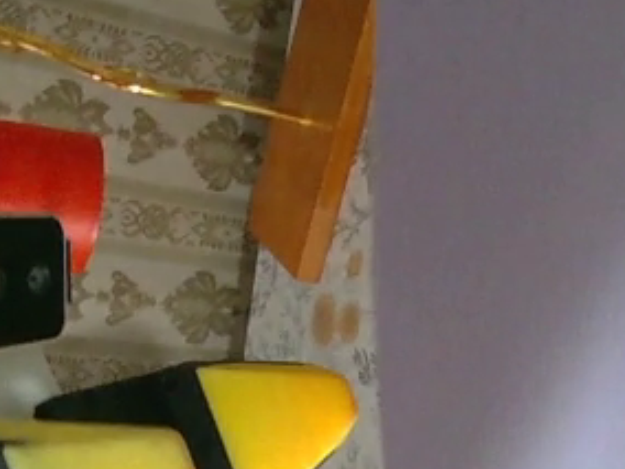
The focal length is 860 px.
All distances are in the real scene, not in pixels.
A straight line from the point at (47, 428) to the point at (108, 282) would be 22 inches long.
Of the point at (291, 126) and the point at (108, 282), the more distant from the viewpoint is the point at (108, 282).
The actual distance between the point at (67, 53) and the point at (335, 364) is close to 10 inches.
The depth at the point at (16, 357) is 12 inches.
From where the picture was taken, the point at (67, 53) is about 23 inches away.
The point at (324, 439) is more remote from the camera than the point at (47, 428) by 3 inches.
The point at (335, 364) is at a depth of 23 inches.
The direct distance between the point at (324, 439) and the point at (16, 357) works out to 4 inches.
